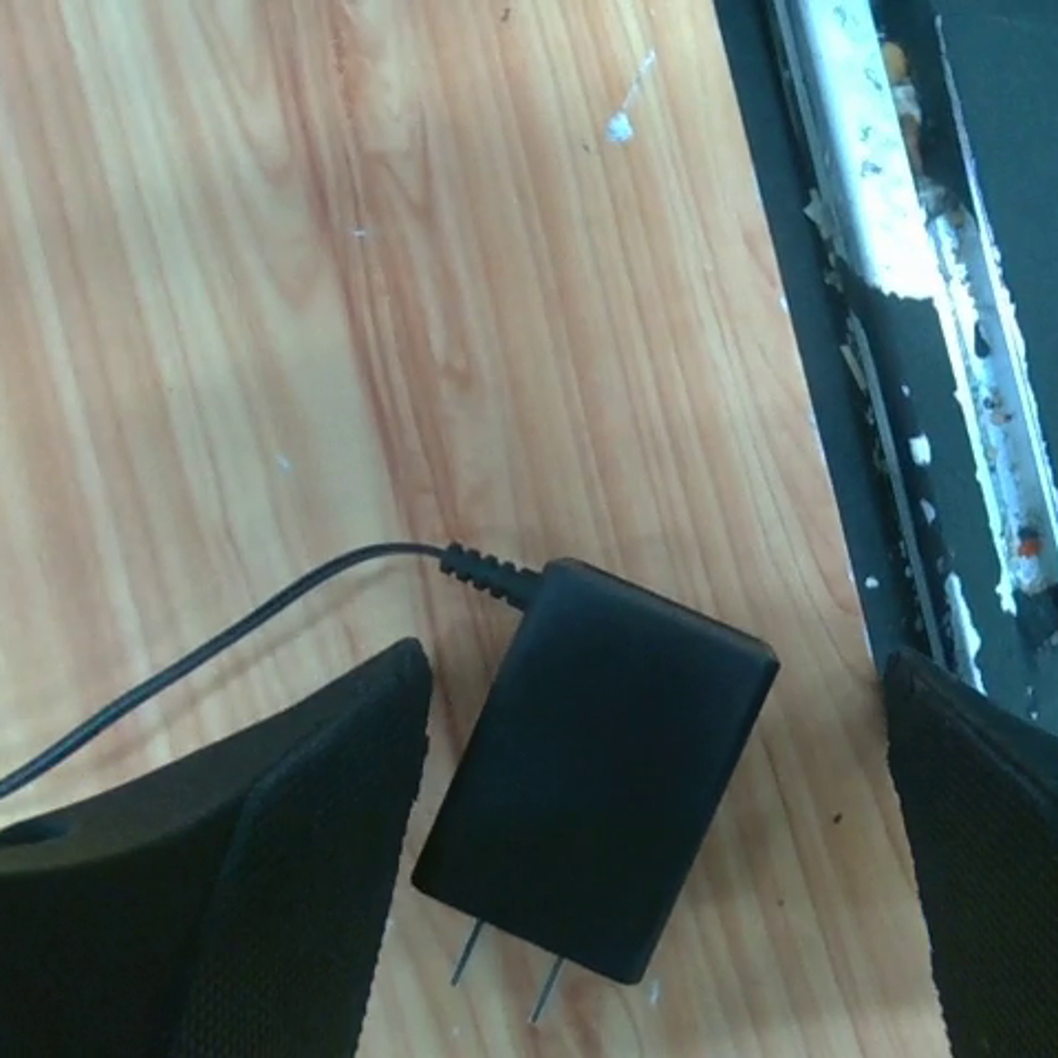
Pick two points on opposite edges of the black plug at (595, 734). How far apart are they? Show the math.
Physical size ≈ 4.9 cm
Endpoints: (509, 932), (657, 595)
Size in the image = √((657 − 509)² + (932 − 595)²) = 368 px
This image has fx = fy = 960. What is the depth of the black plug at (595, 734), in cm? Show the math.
Distance = focal length × physical size ÷ size in the image = 960 × 4.9 ÷ 368 = 12.8 cm
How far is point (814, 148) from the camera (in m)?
0.151
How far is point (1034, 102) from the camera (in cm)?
14.9
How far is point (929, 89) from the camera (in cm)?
15.0
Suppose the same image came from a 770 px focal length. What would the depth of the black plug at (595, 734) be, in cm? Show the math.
Distance = focal length × physical size ÷ size in the image = 770 × 4.9 ÷ 368 = 10.3 cm
